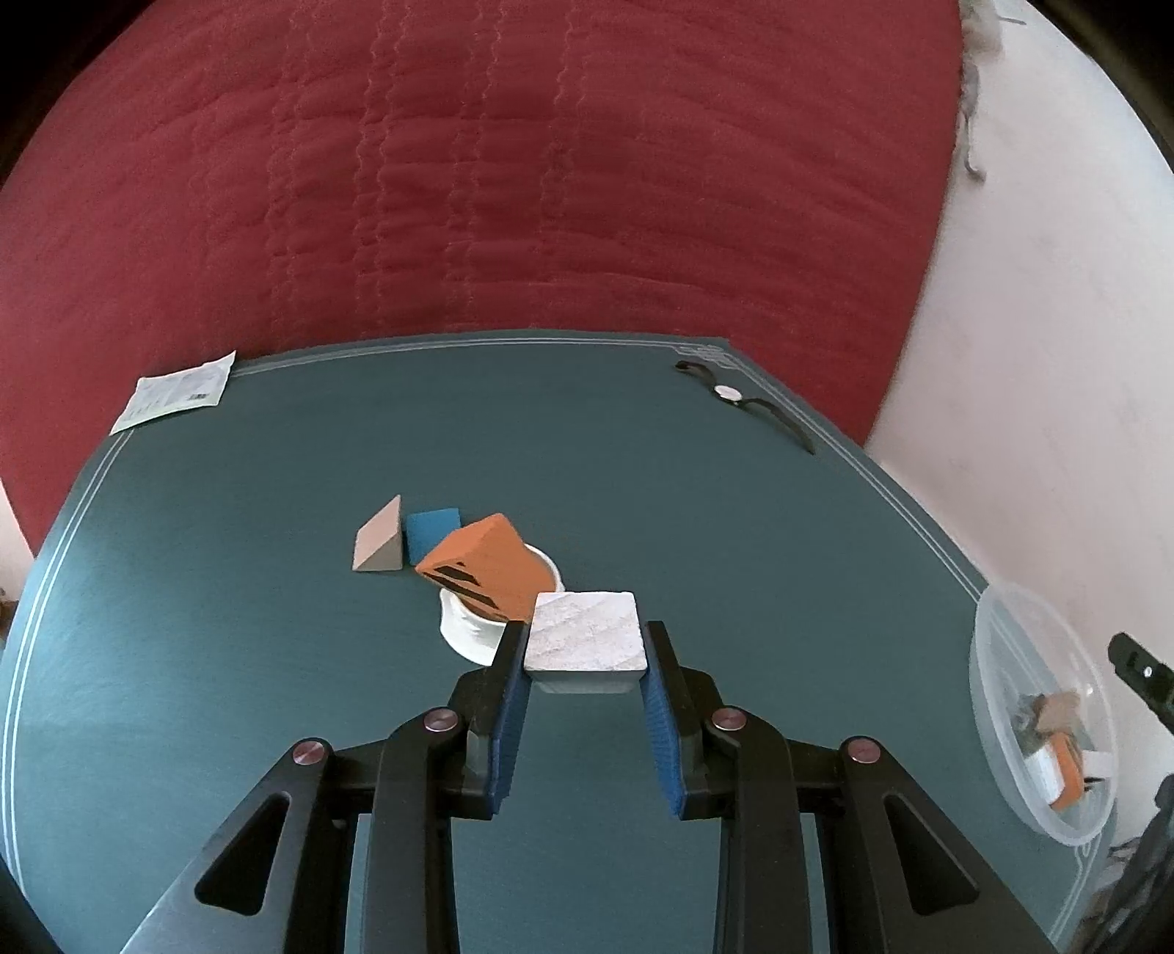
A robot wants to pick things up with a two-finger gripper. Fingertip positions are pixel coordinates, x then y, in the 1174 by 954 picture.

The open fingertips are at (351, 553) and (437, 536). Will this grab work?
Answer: No

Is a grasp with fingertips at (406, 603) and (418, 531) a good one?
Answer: No

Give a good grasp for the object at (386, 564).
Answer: [[372, 594], [407, 502]]

